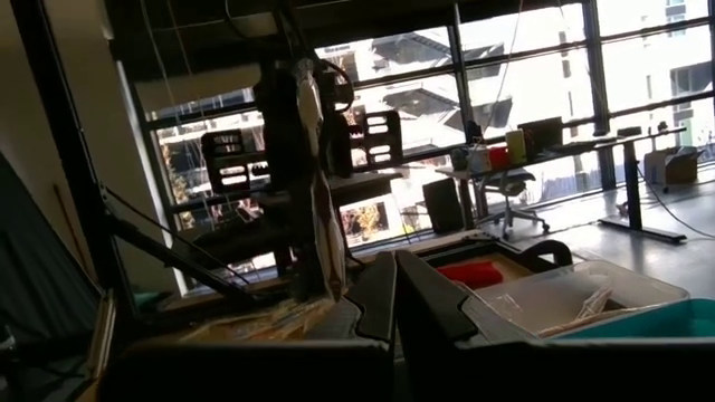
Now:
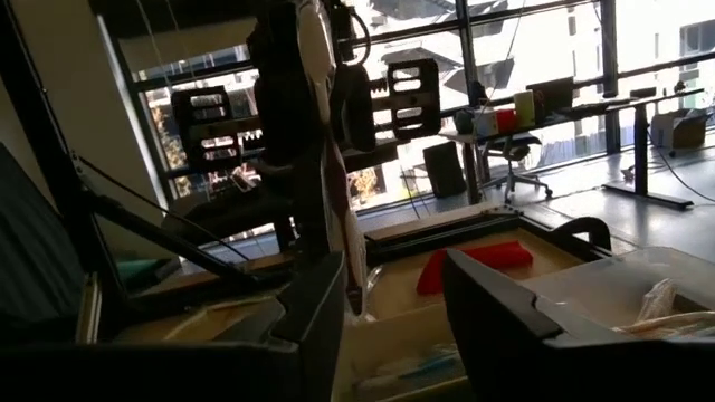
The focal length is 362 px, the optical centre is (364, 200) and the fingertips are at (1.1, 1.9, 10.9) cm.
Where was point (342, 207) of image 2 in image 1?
[326, 216]
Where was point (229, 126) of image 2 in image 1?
[242, 158]
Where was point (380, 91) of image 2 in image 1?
[357, 133]
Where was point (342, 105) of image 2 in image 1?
[327, 144]
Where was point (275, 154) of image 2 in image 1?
[274, 180]
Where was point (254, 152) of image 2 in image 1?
[260, 178]
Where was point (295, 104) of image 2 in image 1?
[290, 143]
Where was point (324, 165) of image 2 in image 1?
[314, 187]
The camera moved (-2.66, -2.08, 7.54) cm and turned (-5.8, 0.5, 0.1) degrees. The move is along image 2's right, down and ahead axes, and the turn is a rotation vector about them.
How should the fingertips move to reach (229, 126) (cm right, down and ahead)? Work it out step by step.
Same point in image 1: (242, 158)
Lens distortion: small
Without the rotation = (242, 158) rotated by (5.8, -0.5, -0.1) degrees = (236, 120)
Parallax in x = 236 − 229 = 7 px, too small to triangulate
Estimated depth ≈ 24.2 cm
Right of the camera = (x − centre x) × depth / focal length = (229 − 364) × 24.2 / 362 = -9.0 cm
Down from the camera = (y − centre y) × depth / focal length = (126 − 200) × 24.2 / 362 = -4.9 cm
Offset = (right, down, depth) − fingertips = (-9.0, -4.9, 24.2) − (1.1, 1.9, 10.9) = (-10.1, -6.8, 13.3) cm
Between the fingers? no
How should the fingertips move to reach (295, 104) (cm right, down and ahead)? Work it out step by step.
Same point in image 1: (290, 143)
Lens distortion: small, but the shift is too small to rely on once the turn is undone
Estimated depth ≈ 22.1 cm
Right of the camera = (x − centre x) × depth / focal length = (295 − 364) × 22.1 / 362 = -4.2 cm
Down from the camera = (y − centre y) × depth / focal length = (104 − 200) × 22.1 / 362 = -5.9 cm
Offset = (right, down, depth) − fingertips = (-4.2, -5.9, 22.1) − (1.1, 1.9, 10.9) = (-5.3, -7.8, 11.2) cm
Between the fingers? no
